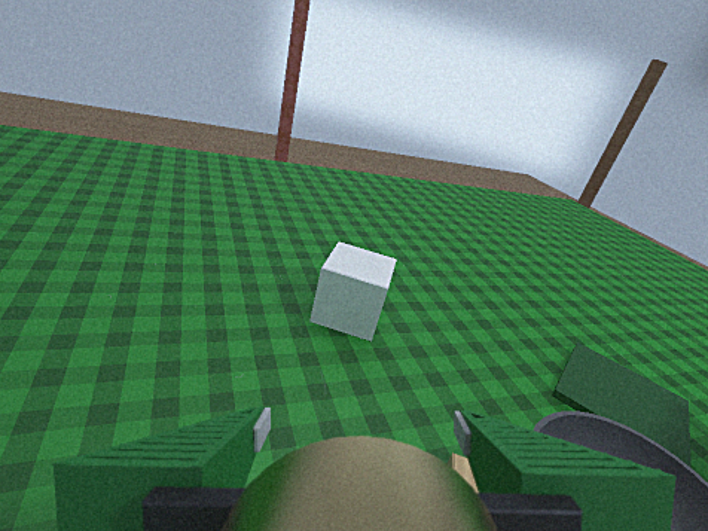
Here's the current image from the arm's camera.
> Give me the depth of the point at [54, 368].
Estimated at 218 mm.
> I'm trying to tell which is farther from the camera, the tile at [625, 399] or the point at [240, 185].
Farther: the point at [240, 185]
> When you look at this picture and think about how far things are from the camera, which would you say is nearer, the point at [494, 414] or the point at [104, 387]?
Closer: the point at [104, 387]
